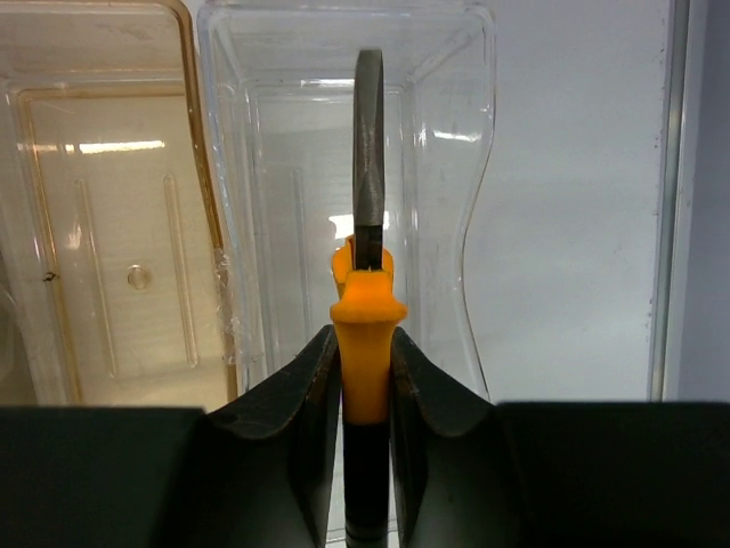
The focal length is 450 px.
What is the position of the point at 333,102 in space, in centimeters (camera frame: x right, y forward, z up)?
(-1.1, 17.9, 6.8)

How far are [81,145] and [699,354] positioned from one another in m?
0.316

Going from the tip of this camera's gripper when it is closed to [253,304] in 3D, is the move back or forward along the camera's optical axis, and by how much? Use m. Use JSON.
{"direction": "forward", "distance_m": 0.037}

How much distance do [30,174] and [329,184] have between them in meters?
0.109

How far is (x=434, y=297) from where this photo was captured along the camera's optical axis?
204mm

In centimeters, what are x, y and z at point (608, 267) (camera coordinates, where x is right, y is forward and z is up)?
(12.2, 21.9, 0.2)

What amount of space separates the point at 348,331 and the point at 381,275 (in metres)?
0.015

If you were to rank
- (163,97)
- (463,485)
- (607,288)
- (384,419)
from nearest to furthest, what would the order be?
(463,485), (384,419), (163,97), (607,288)

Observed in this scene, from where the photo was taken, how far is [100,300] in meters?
0.175

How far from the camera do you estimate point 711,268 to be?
239mm

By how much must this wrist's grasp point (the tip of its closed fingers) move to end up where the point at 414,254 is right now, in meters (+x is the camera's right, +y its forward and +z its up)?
(0.023, 0.049, 0.029)

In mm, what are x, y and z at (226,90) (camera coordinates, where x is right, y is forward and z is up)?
(-51, 169, 69)

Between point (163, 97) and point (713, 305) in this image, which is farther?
point (713, 305)

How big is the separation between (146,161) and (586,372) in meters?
0.225

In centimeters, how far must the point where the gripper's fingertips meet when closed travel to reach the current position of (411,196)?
7.2

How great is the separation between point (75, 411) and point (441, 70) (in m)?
0.188

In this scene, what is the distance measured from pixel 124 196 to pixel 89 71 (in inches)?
1.75

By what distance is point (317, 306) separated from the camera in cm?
19.1

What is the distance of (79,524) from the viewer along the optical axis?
1.16 inches

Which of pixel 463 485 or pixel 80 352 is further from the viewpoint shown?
pixel 80 352

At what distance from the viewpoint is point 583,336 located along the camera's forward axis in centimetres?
22.3

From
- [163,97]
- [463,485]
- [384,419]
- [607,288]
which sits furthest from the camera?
[607,288]

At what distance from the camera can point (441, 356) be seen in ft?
0.689

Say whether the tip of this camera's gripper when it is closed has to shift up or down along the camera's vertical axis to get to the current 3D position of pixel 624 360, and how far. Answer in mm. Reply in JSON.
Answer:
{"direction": "down", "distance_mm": 25}

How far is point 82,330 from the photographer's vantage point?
0.175 meters

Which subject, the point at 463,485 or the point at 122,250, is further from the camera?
the point at 122,250

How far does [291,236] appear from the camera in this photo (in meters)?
0.184
